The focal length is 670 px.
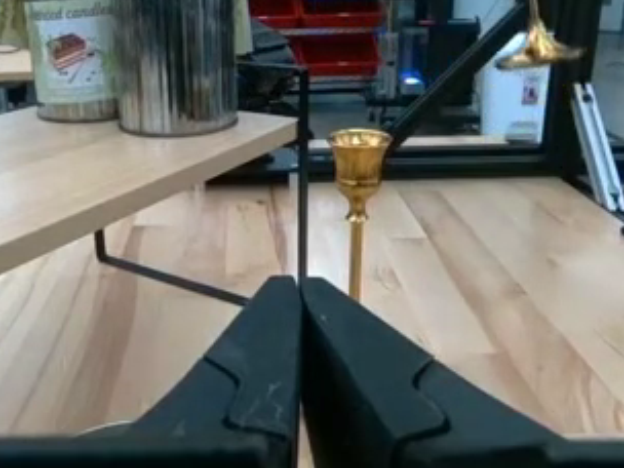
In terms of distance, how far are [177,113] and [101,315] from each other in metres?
0.18

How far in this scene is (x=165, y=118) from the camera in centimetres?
38.2

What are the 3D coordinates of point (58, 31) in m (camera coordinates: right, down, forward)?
(-0.161, -0.128, 0.399)

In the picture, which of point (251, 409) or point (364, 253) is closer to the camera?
point (251, 409)

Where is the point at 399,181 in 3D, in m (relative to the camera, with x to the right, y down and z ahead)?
(0.096, -0.060, 0.770)

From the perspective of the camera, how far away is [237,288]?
0.52m

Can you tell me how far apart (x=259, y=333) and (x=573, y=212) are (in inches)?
26.10

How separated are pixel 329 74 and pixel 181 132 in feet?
11.38

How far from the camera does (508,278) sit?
55.6 cm

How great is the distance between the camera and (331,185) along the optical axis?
29.61 inches

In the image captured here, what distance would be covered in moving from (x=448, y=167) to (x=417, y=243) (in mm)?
200

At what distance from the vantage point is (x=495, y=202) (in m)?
0.71

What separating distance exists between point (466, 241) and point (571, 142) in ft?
0.81

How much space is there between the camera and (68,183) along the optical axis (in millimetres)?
306

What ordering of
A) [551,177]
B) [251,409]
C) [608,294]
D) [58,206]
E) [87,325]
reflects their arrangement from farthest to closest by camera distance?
[551,177] > [608,294] > [87,325] > [58,206] > [251,409]

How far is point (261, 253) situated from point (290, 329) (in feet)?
1.64

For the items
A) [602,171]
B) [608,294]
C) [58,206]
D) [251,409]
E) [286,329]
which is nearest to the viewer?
[251,409]

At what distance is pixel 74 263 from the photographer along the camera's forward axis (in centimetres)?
55.7

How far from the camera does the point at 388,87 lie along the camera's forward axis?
12.102 feet

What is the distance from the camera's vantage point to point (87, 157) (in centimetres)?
34.7

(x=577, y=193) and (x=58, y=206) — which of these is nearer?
(x=58, y=206)

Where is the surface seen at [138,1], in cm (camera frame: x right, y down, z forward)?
(-9.8, -13.1, 36.0)

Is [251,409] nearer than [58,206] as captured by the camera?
Yes
